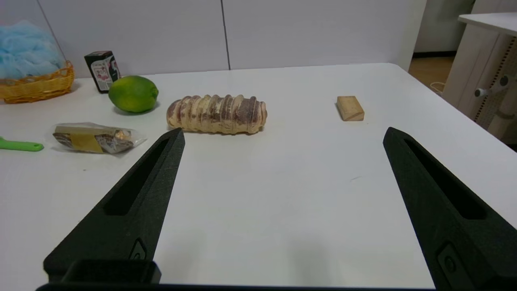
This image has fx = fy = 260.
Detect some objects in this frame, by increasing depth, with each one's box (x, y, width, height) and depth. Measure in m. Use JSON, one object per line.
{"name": "wrapped snack bar", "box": [52, 122, 94, 32], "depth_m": 0.351}
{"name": "brown ridged cylinder", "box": [167, 95, 100, 39], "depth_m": 0.370}
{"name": "green plastic handle", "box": [0, 137, 44, 15], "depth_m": 0.393}
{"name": "small wooden block", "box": [336, 96, 28, 25], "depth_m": 0.410}
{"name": "small black box", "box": [84, 51, 37, 42], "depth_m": 0.529}
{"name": "orange wicker basket", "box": [0, 61, 75, 42], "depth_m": 0.541}

